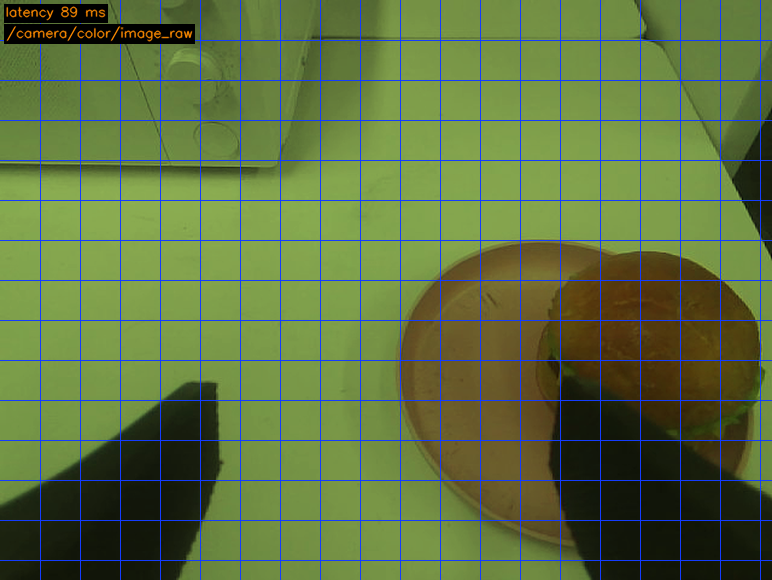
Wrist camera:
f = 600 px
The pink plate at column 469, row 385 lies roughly 27.9 cm from the fingertips.
